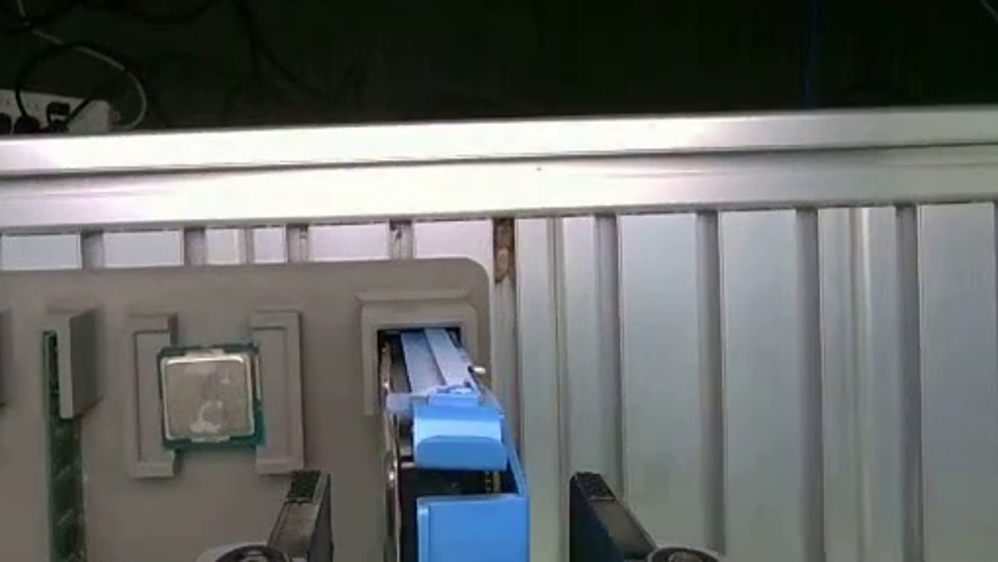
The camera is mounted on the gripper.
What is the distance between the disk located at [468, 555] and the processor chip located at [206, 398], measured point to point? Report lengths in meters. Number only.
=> 0.161
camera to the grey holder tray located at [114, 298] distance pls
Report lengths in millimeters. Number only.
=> 289
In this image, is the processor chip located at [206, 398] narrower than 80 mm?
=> Yes
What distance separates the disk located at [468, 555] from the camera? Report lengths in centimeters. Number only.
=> 14.1
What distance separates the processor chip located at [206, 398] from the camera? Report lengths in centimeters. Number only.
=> 27.8
